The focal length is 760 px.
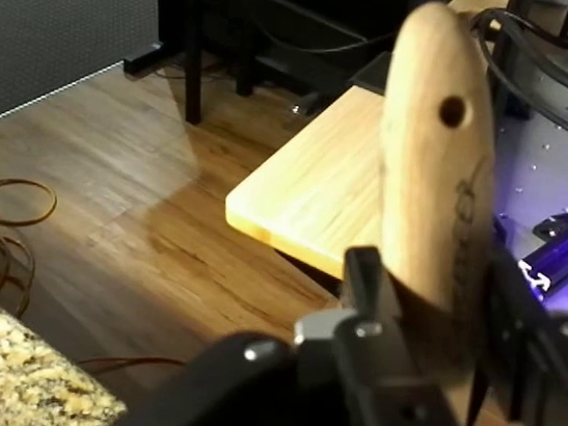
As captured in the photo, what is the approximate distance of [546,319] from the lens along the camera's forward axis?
0.430 feet

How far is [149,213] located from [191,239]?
0.464 feet

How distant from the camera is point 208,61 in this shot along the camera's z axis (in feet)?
8.194

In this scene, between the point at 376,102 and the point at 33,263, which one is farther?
the point at 33,263

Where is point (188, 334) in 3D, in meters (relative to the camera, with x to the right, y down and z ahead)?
(-0.206, 0.262, 1.643)

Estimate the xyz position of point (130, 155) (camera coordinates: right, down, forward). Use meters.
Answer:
(-0.424, -0.158, 2.113)

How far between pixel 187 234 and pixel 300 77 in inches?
26.67

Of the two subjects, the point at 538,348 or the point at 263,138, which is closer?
the point at 538,348

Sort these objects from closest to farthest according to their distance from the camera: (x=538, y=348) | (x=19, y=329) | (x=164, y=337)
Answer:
(x=538, y=348) → (x=19, y=329) → (x=164, y=337)

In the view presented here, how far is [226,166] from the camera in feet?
6.919

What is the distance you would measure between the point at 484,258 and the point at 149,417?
0.078 meters

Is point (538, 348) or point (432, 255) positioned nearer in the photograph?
point (538, 348)

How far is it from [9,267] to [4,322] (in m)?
1.299

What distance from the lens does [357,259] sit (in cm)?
16.0

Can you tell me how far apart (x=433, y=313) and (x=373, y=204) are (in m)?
0.456

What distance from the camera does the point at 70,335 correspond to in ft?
5.282

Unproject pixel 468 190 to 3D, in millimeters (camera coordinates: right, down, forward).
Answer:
(35, -4, 144)

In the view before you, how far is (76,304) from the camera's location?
167.8cm

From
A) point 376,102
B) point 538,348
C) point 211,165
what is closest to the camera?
point 538,348

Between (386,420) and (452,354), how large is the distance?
0.063 metres

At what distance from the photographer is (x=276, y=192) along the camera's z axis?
0.606 metres

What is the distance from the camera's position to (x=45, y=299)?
1.681 m

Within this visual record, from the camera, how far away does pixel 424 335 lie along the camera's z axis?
0.503 ft
